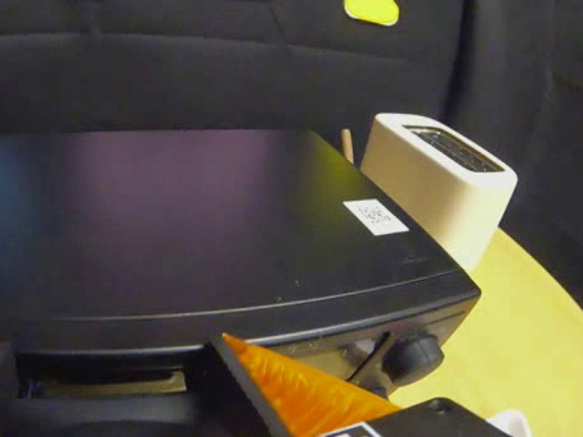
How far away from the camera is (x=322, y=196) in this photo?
0.902 ft

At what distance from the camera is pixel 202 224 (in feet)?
0.729

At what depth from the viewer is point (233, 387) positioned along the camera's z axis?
121mm

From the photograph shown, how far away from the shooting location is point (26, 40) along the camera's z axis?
44.8 centimetres

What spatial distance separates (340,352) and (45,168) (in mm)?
220

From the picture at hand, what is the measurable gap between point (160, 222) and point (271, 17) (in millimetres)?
574

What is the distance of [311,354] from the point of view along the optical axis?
0.187 metres

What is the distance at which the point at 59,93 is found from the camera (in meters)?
0.522

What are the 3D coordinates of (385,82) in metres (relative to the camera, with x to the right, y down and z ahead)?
(0.226, -0.317, 0.859)

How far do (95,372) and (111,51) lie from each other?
55.7 centimetres

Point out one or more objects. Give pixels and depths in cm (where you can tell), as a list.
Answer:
- white toaster (440, 183): 48.2 cm
- door handle (101, 432)
- black toaster oven (139, 240): 19.7 cm

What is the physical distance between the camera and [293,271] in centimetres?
20.6

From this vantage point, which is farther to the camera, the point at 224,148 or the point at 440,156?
the point at 440,156

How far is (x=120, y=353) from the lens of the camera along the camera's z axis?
141 millimetres

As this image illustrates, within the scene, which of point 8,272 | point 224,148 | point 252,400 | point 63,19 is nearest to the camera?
point 252,400

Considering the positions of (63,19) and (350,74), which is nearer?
(63,19)

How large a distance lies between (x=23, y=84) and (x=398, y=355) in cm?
59.9

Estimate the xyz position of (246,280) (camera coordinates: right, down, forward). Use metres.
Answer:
(-0.020, 0.033, 0.193)
